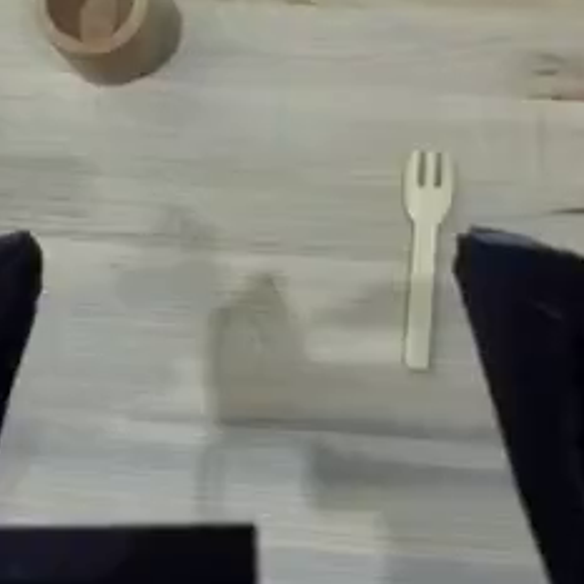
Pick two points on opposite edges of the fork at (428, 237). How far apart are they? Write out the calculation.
Actual span ≈ 11.3 cm
Opposite edges: (428, 151), (428, 369)
Span in the image = 369 - 151 = 218 px
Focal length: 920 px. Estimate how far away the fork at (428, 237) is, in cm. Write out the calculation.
Depth = focal length · actual span / span in the image = 920 · 11.3 / 218 = 47.7 cm
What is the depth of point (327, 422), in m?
0.466
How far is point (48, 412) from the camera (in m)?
0.473
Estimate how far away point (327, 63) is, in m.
0.494
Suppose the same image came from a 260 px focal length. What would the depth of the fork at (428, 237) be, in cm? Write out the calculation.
Depth = focal length · actual span / span in the image = 260 · 11.3 / 218 = 13.5 cm
